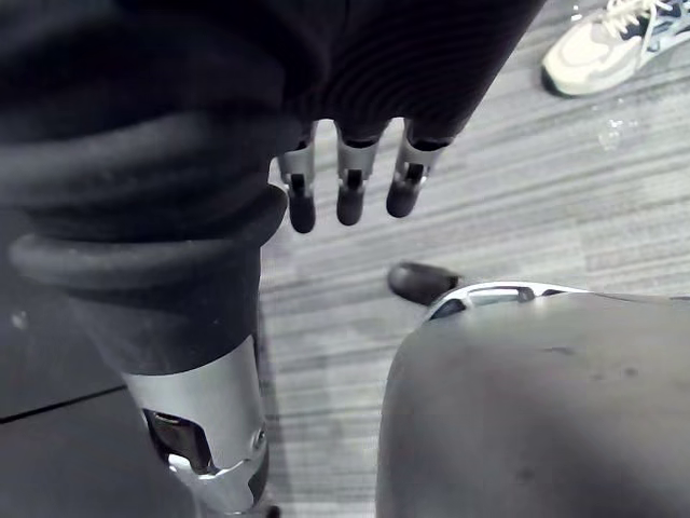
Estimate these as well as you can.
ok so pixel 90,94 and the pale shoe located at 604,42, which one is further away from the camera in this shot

The pale shoe located at 604,42.

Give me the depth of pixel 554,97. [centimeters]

About 53.1 centimeters.

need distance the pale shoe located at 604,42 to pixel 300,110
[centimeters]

About 62.4 centimeters.

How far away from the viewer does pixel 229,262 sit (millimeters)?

About 65 millimeters.

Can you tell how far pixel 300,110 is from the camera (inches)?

About 2.7 inches.

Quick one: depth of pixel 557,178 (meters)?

About 0.524 meters.

